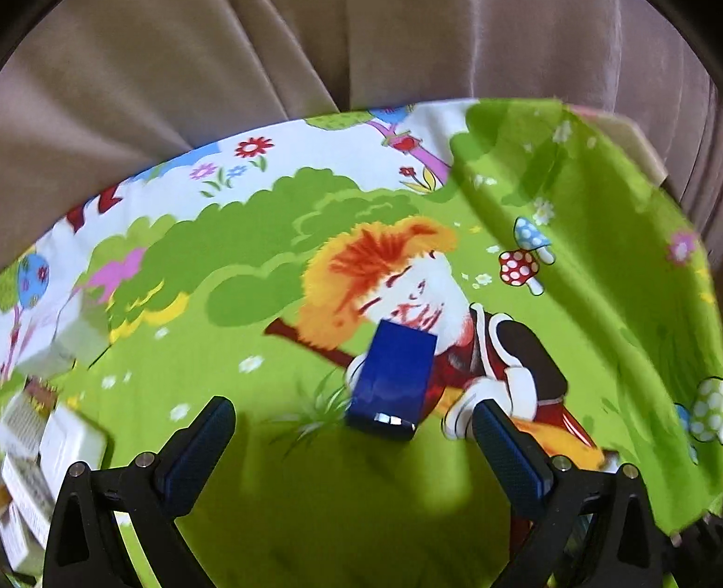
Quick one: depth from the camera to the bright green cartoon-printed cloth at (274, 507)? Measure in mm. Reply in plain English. Along the camera's viewing axis, the bright green cartoon-printed cloth at (274, 507) is 96 mm out.
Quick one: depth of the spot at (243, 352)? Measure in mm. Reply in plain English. Along the camera's viewing axis, the spot at (243, 352) is 152 mm out.
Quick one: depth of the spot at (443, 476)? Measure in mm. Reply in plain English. Along the camera's viewing axis, the spot at (443, 476) is 102 mm out.
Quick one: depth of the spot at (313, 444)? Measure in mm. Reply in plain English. Along the camera's viewing axis, the spot at (313, 444) is 116 mm out.
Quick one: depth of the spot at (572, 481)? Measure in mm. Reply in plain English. Along the camera's viewing axis, the spot at (572, 481) is 51 mm out.
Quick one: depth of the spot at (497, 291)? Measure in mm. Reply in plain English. Along the camera's viewing axis, the spot at (497, 291) is 171 mm out.
